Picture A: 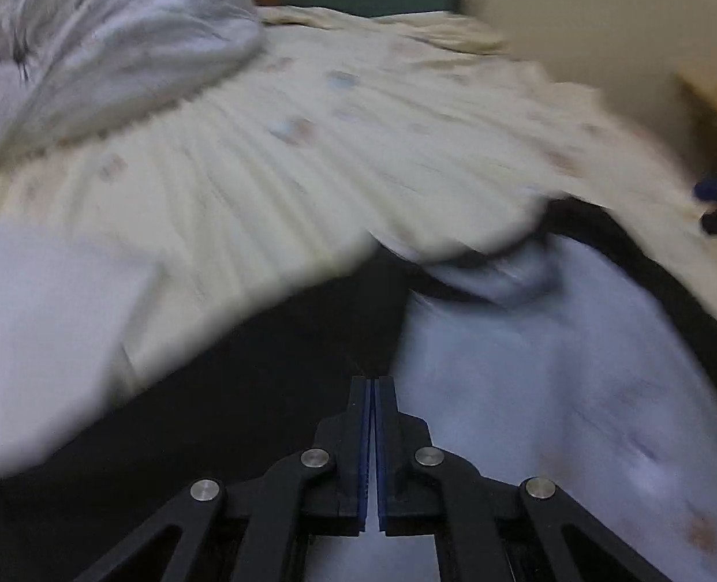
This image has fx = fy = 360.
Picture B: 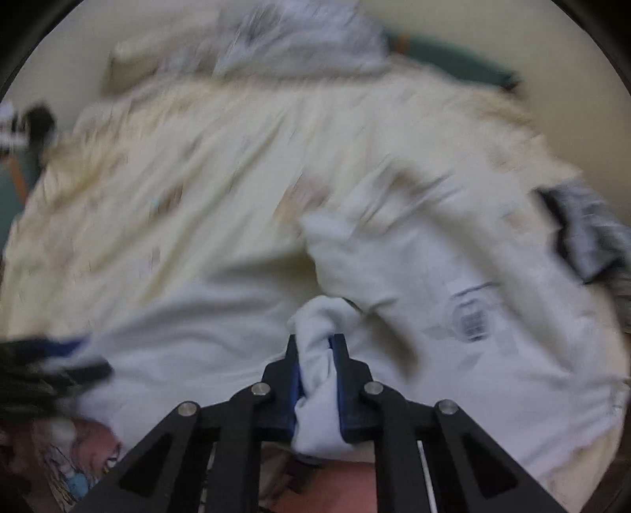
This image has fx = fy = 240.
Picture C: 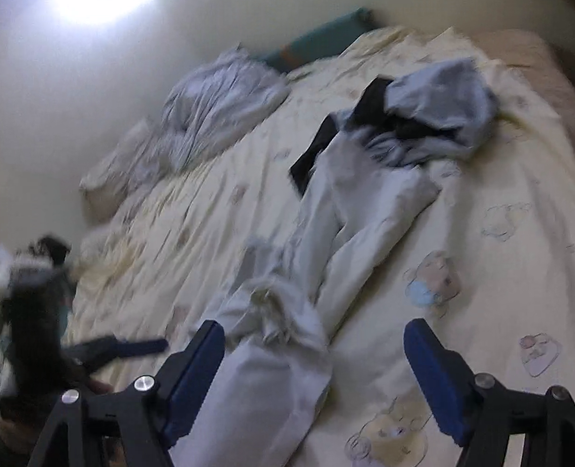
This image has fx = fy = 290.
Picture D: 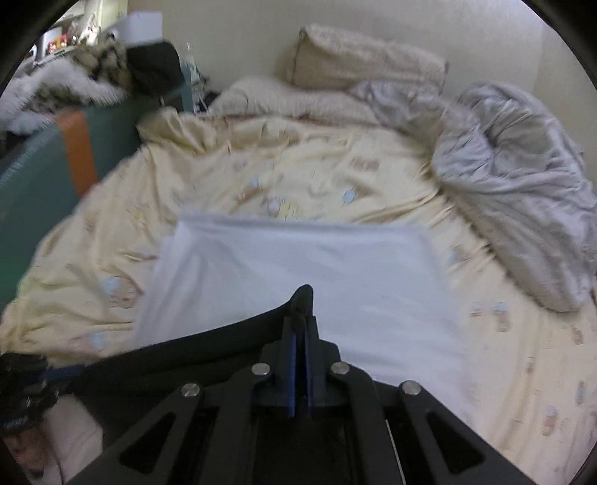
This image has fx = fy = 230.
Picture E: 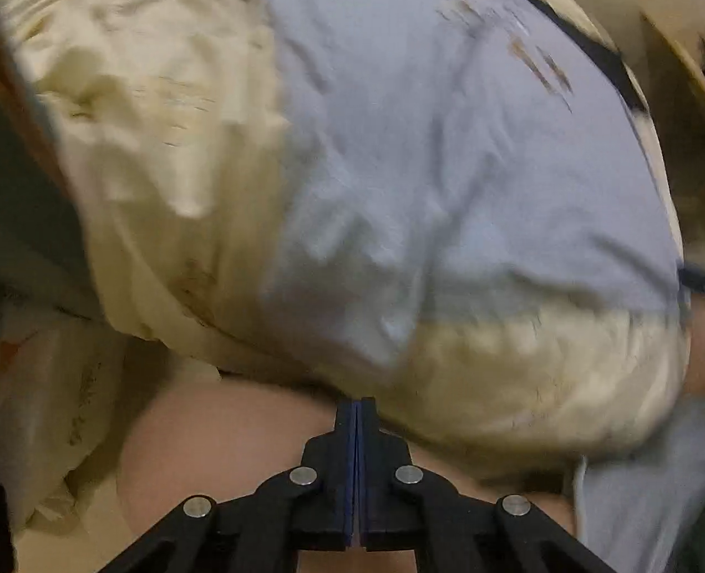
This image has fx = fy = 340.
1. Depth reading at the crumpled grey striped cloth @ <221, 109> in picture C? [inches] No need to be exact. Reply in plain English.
Maybe 42 inches.
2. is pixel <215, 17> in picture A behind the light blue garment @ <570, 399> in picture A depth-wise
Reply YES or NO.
YES
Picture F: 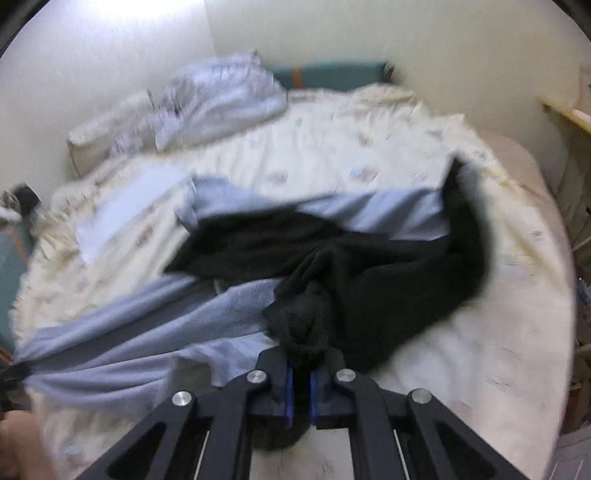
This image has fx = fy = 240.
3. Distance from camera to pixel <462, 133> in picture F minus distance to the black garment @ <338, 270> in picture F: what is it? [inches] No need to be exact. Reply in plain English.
Close to 14 inches.
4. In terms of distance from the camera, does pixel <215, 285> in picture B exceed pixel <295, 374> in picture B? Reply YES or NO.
YES
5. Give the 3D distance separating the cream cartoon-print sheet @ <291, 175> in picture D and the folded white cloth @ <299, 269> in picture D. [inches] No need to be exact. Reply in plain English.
About 8 inches.
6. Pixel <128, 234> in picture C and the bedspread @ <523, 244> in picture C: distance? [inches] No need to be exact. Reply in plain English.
Roughly 47 inches.
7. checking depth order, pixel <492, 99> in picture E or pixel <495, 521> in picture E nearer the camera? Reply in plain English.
Pixel <495, 521> in picture E is in front.
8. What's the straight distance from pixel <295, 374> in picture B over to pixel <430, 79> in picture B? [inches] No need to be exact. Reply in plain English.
They're about 40 inches apart.
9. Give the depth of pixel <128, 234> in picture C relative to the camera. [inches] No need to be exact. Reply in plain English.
It's roughly 40 inches from the lens.
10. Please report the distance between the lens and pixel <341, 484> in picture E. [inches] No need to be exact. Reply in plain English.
Its depth is about 3 inches.
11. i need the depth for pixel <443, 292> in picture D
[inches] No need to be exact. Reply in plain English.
Around 10 inches.
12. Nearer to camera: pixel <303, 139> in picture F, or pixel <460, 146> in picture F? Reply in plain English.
The closer one is pixel <460, 146> in picture F.
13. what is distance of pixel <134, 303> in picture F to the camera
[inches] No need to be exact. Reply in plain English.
9 inches.
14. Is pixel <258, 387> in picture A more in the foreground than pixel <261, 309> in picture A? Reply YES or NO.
YES
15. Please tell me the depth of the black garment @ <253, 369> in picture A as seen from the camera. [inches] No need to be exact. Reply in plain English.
I'd say 7 inches.
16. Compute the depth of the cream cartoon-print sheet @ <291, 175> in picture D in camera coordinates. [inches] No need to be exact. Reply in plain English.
16 inches.
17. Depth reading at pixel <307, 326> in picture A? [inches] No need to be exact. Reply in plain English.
Its depth is about 8 inches.
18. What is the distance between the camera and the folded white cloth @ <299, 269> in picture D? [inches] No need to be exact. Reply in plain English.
About 10 inches.
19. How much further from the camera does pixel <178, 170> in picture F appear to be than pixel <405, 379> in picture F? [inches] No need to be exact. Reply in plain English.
It's 19 inches farther away.
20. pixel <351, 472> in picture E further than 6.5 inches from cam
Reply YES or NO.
NO
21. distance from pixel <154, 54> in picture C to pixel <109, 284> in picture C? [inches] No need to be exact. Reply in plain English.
~65 inches
